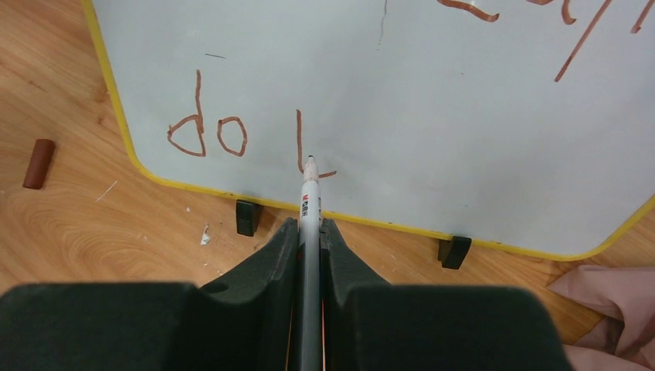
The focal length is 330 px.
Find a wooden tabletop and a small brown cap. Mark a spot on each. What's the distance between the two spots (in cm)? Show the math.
Wooden tabletop: pixel (117, 224), depth ~ 26.8 cm
Small brown cap: pixel (37, 164), depth ~ 27.0 cm
Gap in the image plane ~ 8.3 cm
Depth gap = 27.0 - 26.8 = 0.2 cm
Straight-line distance = sqrt(gap in the image plane**2 + depth gap**2) = sqrt(8.3**2 + 0.2**2) = 8.3 cm
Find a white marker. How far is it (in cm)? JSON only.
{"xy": [310, 202], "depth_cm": 15.4}
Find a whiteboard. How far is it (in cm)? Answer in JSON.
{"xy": [432, 115], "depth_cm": 18.7}
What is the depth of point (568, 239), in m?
0.23
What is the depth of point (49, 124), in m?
0.29
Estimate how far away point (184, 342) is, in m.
0.04
